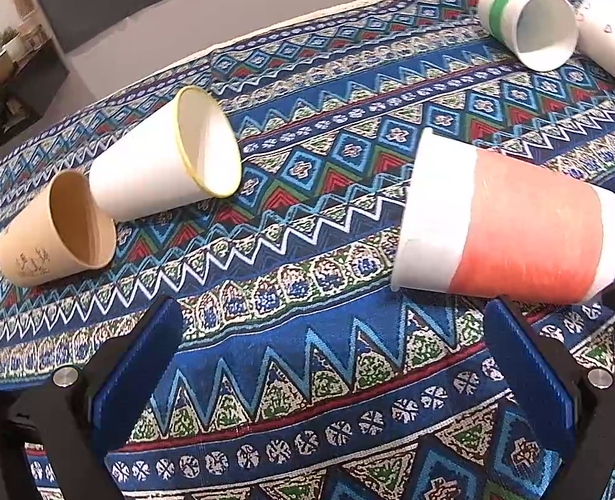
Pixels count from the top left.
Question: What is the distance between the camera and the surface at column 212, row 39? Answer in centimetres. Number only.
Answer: 97.5

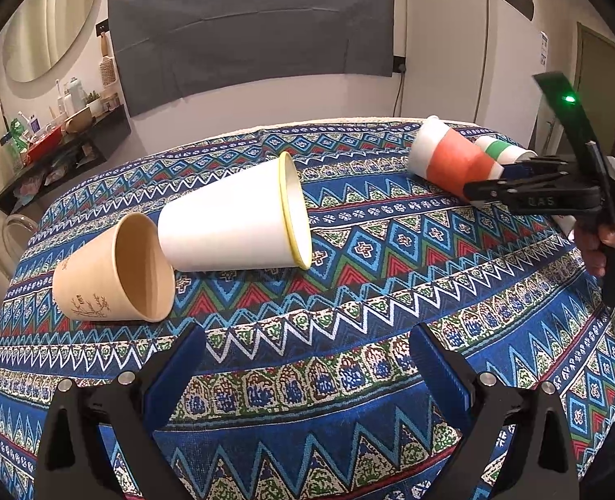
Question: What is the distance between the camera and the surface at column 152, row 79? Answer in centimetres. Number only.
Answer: 66.7

